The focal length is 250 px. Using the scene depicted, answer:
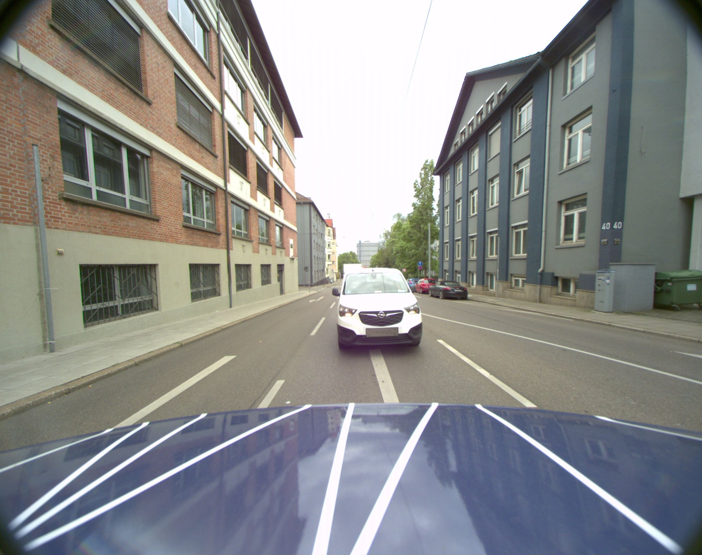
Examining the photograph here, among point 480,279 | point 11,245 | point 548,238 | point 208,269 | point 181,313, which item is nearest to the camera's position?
point 11,245

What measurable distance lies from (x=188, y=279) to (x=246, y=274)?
5531mm

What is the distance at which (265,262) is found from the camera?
18.3 meters

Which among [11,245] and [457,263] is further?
[457,263]

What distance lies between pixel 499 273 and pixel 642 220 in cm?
783

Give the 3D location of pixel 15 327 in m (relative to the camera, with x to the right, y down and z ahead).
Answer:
(-6.46, 0.91, 4.72)

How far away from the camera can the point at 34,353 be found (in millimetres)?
4994

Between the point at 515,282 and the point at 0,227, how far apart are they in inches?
825

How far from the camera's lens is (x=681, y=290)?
878 centimetres

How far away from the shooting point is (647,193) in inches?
384

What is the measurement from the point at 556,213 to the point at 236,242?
56.0ft

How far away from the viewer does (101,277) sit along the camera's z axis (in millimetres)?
6469

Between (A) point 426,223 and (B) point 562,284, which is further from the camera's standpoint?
(A) point 426,223

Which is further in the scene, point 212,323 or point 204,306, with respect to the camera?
point 204,306

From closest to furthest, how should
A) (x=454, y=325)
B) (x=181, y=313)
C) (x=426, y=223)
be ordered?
(x=454, y=325), (x=181, y=313), (x=426, y=223)

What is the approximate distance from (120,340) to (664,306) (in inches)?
715

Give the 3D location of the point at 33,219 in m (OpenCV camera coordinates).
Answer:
(-6.44, -1.22, 4.98)

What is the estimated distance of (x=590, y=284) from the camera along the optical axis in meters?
10.7

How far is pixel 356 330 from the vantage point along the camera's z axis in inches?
182

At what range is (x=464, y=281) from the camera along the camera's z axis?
23.0 meters

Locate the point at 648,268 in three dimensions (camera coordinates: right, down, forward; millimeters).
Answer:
(11160, -459, 9294)

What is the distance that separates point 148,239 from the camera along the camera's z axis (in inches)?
311

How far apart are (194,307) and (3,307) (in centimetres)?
545
